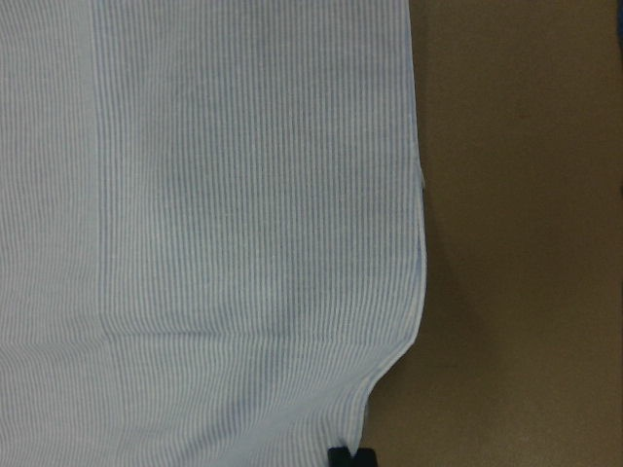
(1) What is the depth value of the point at <160, 90>? Answer in a sentence.
Solution: Seen from the camera, the point at <160, 90> lies at a depth of 0.214 meters.
(2) How far is the point at <157, 337> from me, looking through this camera? Answer in a sentence.
Solution: The depth of the point at <157, 337> is 0.225 meters.
(3) Where along the depth axis is the point at <108, 342>, counting from the camera? Answer in a sentence.
Solution: The point at <108, 342> is at a depth of 0.229 meters.
(4) From where this photo was taken, how far away is the point at <288, 211>? Answer in a sentence.
Solution: The point at <288, 211> appears at a camera distance of 0.211 meters.
(5) Estimate how far from the lens the point at <98, 151> is. Answer in a sentence.
Solution: The camera depth at the point at <98, 151> is 0.220 meters.
(6) Is the gap between the camera and the point at <512, 403> smaller than 0.08 meters?
Solution: No.
(7) So how far is the point at <160, 90> from the point at <288, 211>? Answer in a sentence.
Solution: The estimated distance from the point at <288, 211> to the point at <160, 90> is 0.084 meters.
